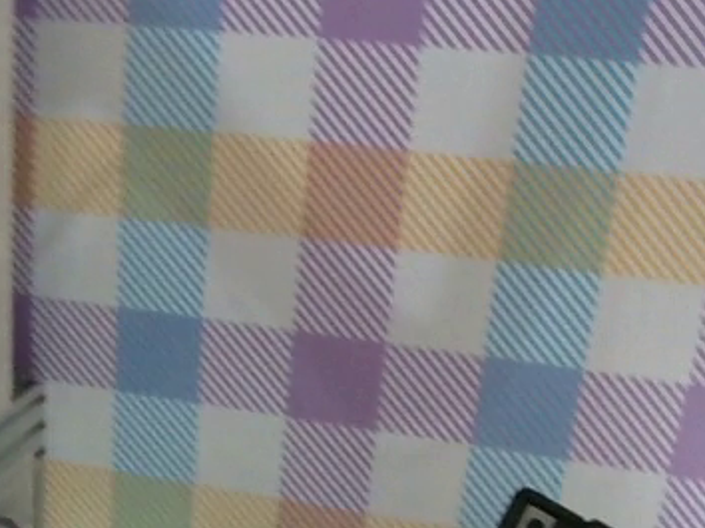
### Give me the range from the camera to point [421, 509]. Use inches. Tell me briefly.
The depth of point [421, 509] is 29.6 inches.

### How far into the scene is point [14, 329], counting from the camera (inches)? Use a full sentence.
The distance between the camera and point [14, 329] comes out to 30.1 inches.

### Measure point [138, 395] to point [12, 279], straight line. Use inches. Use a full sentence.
The segment joining point [138, 395] and point [12, 279] has a length of 6.7 inches.

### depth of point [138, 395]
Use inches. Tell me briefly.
The scene depth at point [138, 395] is 30.0 inches.

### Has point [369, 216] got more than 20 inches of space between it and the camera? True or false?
true

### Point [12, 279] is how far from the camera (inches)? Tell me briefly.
The depth of point [12, 279] is 29.7 inches.

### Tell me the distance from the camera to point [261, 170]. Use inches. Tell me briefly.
In camera coordinates, point [261, 170] has a depth of 27.9 inches.

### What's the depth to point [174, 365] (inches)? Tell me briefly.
The z-distance from the camera to point [174, 365] is 29.6 inches.

